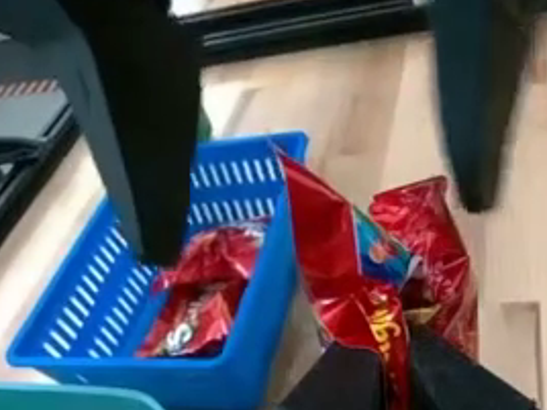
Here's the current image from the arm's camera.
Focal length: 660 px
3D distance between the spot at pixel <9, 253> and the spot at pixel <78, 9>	35 centimetres
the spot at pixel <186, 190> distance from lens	17 centimetres
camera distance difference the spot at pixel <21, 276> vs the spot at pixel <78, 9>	28 centimetres
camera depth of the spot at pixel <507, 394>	8 centimetres
